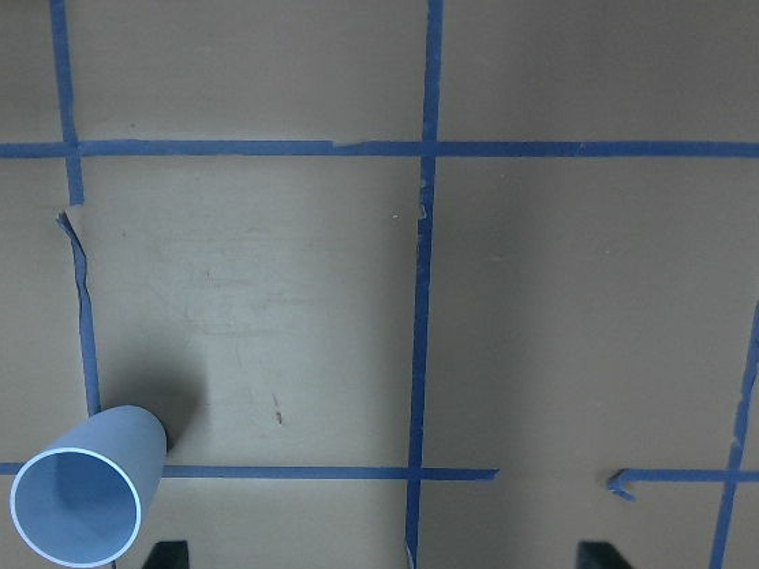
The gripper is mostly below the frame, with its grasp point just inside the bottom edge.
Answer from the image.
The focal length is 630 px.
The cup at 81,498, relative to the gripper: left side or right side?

left

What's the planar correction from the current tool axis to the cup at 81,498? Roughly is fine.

7 inches left, 4 inches down

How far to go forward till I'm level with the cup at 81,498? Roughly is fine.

approximately 10 inches

